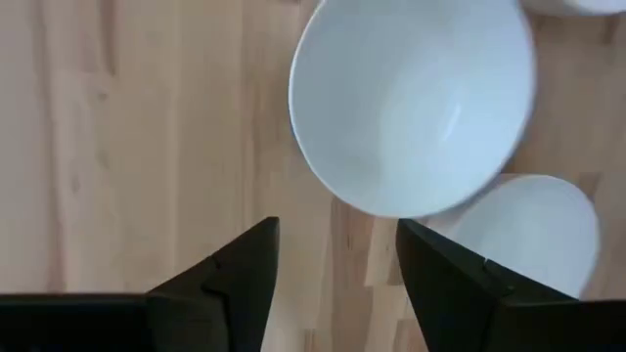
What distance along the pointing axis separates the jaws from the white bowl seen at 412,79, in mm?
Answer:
173 mm.
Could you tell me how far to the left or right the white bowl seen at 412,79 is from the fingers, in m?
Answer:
0.068 m right.
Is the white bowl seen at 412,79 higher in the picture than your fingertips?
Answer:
Yes.
